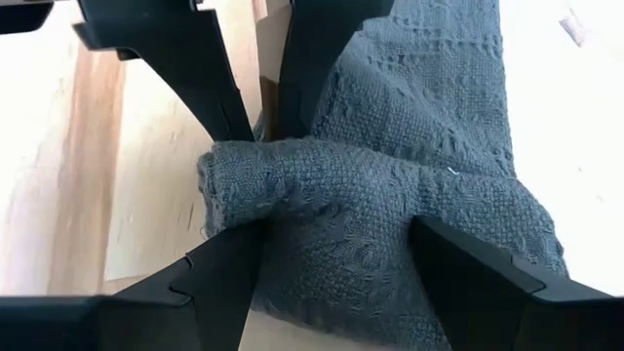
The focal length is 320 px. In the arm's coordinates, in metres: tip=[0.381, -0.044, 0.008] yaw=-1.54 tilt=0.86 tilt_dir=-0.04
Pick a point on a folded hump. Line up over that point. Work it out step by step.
Folded hump: pixel (331, 195)
Where the gripper would land: (341, 230)
Gap right in the picture ≈ -0.006 m
Gap up in the picture ≈ 0.003 m
Picture right, in the arm's axes = (cos(yaw), sin(yaw)) = (cos(-1.54), sin(-1.54)) = (0.031, -1.000)
Picture up, in the arm's axes = (-sin(yaw), cos(yaw)) = (1.000, 0.031)
Move = gap right × picture right + gap up × picture up = -0.006 × (0.031, -1.000) + 0.003 × (1.000, 0.031) = (0.003, 0.006) m
New position = tip + move = (0.381, -0.044) + (0.003, 0.006) = (0.384, -0.038) m
Length of the move = √(0.003² + 0.006²) = 0.007 m
Lined up before moving (within 0.02 m)? 0.007 < 0.02, so yes
